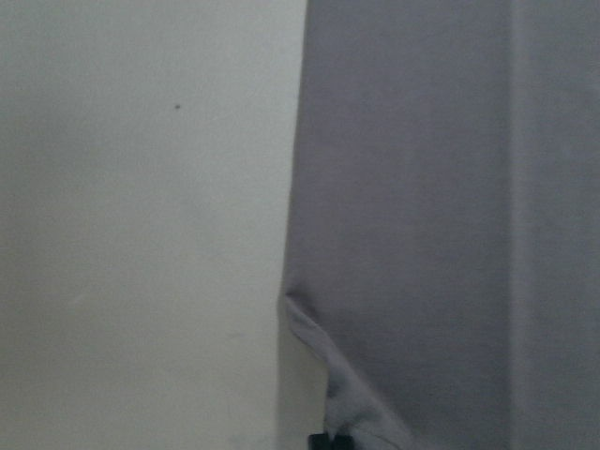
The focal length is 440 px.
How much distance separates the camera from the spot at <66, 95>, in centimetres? around 21.7 cm
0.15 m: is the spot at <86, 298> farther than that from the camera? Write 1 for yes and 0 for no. 1
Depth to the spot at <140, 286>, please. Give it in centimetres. around 20.9 cm
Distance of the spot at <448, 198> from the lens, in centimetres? around 23.3 cm
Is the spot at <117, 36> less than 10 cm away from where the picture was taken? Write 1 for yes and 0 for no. 0
